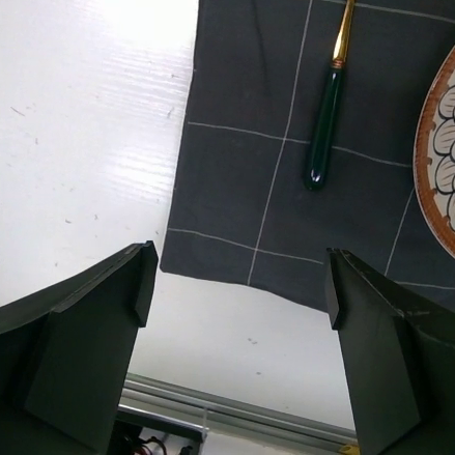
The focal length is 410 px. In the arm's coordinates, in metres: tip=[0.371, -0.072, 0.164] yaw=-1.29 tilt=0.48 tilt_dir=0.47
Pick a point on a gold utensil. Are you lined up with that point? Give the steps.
Gold utensil: at (335, 77)
Spot straight below the gripper: (267, 149)
Offset right in the image ≈ 0.042 m
Offset up in the image ≈ 0.049 m
Image right, in the arm's axes = (cos(yaw), sin(yaw)) = (cos(-1.29), sin(-1.29)) = (0.277, -0.961)
Image up, in the arm's axes = (-sin(yaw), cos(yaw)) = (0.961, 0.277)
Move = offset right · image right + offset up · image up = 0.042 · (0.277, -0.961) + 0.049 · (0.961, 0.277) = (0.059, -0.027) m
New position = tip + move = (0.371, -0.072) + (0.059, -0.027) = (0.430, -0.099) m
Distance to move = √(0.059² + (-0.027)²) = 0.065 m
Lined up (within 0.02 m)? 0.065 ≥ 0.02, so no
